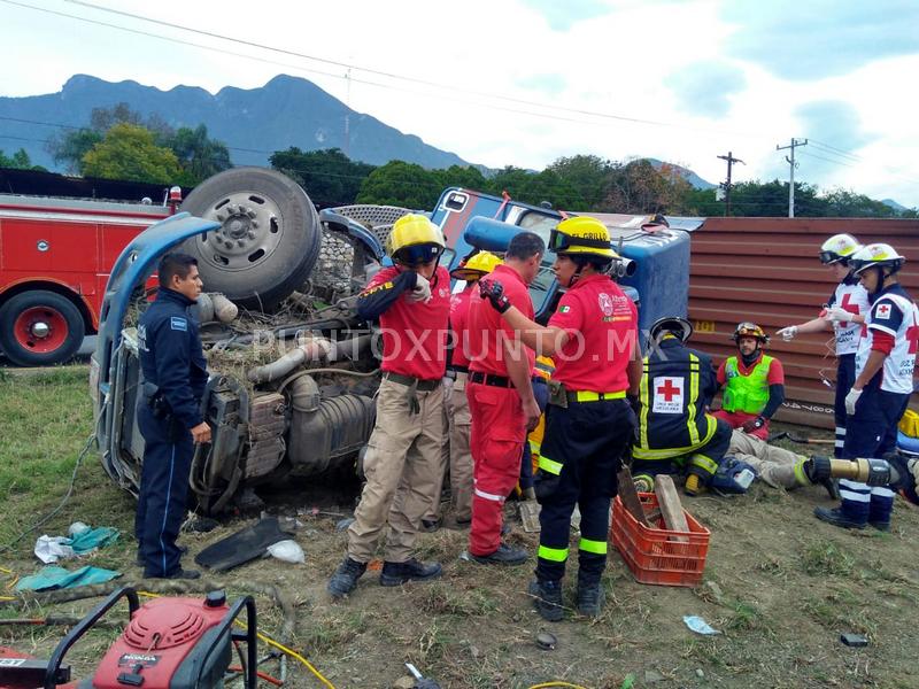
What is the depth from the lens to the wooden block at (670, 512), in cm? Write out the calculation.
Edges: (661, 475), (681, 542)
Physical size across the line of sight ≈ 38.9 cm
Size in the image = sqrt((681 - 661)^2 + (542 - 475)^2) = 70 px
Focal length ≈ 710 px
Depth = focal length * physical size / size in the image = 710 * 38.9 / 70 = 394.6 cm
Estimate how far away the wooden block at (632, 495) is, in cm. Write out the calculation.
Edges: (626, 464), (647, 526)
Physical size across the line of sight ≈ 36.1 cm
Size in the image = sqrt((647 - 626)^2 + (526 - 464)^2) = 65 px
Depth = focal length * physical size / size in the image = 710 * 36.1 / 65 = 394.3 cm
